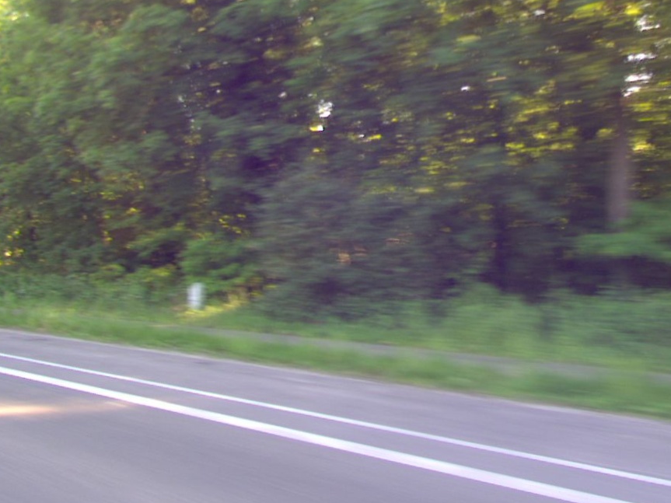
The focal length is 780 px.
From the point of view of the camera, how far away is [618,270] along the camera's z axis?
54.8 feet

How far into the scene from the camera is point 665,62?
12883 millimetres

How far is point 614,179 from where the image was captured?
14620mm

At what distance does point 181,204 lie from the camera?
76.5 ft

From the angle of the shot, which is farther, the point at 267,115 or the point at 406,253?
the point at 267,115

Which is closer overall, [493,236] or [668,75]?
[668,75]

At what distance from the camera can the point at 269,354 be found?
12.1 m

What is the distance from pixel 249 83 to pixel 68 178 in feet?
22.7

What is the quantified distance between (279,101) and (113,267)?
812cm

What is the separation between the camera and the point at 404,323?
15.7 metres

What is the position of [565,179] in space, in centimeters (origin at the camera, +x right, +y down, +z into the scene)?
(482, -147, 1601)

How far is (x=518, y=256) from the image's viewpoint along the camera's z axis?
18713 mm

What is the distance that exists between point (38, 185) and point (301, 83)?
36.7 ft

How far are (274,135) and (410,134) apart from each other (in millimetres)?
3659

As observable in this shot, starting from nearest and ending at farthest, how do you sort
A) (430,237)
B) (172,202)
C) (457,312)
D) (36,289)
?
(457,312), (430,237), (172,202), (36,289)

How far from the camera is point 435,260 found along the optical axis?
16310mm

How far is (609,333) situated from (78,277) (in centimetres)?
1742

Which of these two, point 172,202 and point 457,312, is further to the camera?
point 172,202

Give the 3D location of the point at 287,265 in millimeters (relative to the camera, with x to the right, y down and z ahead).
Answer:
(-1073, 305, 17657)

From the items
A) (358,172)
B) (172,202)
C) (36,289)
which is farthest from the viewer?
(36,289)

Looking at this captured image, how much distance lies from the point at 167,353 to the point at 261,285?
748cm

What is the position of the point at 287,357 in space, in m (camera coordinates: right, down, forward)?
(-0.70, 1.53, 11.63)

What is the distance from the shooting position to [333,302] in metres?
18.0
